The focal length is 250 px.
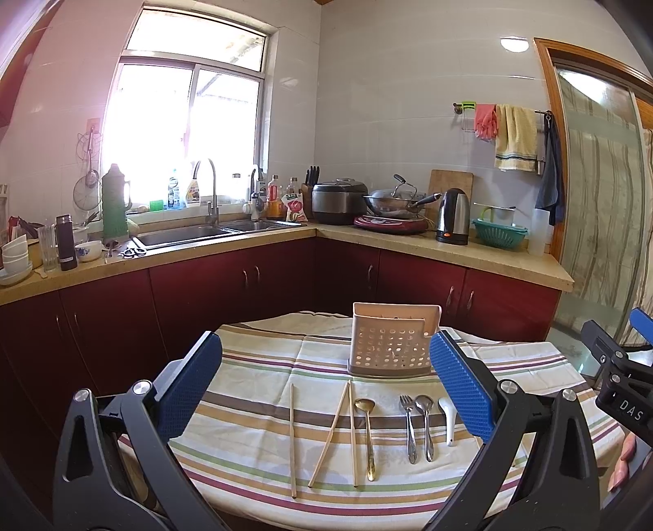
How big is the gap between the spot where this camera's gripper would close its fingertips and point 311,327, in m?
0.596

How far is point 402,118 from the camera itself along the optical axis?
4.435 feet

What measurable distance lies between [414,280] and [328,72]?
1.783m

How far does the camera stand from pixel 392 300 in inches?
39.67

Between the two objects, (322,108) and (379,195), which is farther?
(322,108)

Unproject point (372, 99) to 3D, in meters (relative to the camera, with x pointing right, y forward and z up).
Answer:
(0.315, 1.444, 1.128)

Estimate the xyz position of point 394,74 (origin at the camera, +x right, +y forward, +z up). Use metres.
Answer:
(0.454, 1.286, 1.267)

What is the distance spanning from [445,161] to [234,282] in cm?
127.3

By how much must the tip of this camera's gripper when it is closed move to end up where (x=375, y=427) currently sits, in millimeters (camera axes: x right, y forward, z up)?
(83, 224, -241)

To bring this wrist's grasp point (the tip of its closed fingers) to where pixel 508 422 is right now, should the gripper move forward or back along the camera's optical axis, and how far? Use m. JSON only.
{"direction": "back", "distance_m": 0.083}

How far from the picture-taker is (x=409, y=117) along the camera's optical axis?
51.73 inches

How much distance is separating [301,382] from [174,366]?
43.5 cm

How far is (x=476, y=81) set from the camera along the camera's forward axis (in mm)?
966

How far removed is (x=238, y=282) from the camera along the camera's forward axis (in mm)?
932

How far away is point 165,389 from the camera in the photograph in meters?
0.066

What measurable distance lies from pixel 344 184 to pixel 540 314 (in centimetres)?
110.2

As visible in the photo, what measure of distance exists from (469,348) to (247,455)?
0.575m

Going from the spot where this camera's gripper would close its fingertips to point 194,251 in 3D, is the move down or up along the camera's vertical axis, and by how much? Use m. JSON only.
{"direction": "up", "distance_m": 0.076}

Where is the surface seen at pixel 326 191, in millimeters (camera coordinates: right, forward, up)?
(-3, 1285, 380)

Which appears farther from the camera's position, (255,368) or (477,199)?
(477,199)

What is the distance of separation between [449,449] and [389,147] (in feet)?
5.196

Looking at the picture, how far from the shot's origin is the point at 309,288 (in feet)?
4.135

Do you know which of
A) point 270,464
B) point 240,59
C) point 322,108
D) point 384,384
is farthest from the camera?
point 322,108

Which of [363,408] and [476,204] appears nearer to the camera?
[363,408]

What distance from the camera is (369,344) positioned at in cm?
46.5

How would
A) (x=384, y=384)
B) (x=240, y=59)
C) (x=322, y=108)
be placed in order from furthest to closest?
(x=322, y=108) > (x=240, y=59) > (x=384, y=384)

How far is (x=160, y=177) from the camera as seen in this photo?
1145mm
